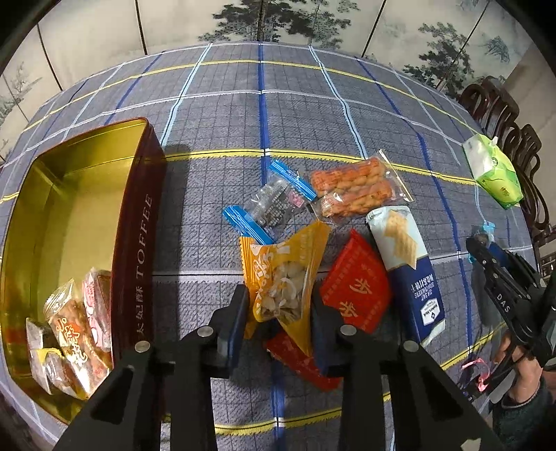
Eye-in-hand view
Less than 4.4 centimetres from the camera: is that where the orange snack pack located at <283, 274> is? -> No
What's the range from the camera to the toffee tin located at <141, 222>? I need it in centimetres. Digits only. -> 12.0
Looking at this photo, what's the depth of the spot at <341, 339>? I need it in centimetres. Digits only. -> 7.3
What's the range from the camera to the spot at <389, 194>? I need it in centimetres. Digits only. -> 16.2
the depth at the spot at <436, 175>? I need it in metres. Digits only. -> 0.210
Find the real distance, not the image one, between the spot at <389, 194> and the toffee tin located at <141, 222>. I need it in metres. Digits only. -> 0.191
